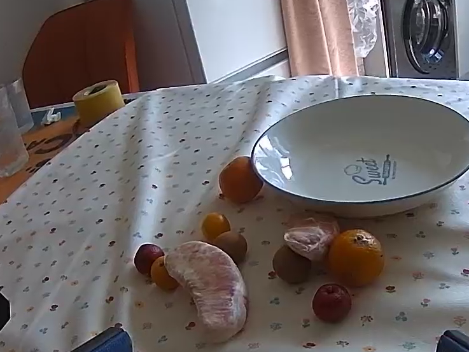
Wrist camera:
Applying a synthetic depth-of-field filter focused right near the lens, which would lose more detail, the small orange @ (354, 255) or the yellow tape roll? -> the yellow tape roll
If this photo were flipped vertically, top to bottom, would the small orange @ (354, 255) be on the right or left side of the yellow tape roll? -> right
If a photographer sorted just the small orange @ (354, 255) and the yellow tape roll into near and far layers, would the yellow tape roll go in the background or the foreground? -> the background
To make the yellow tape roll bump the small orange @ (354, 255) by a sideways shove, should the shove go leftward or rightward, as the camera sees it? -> rightward
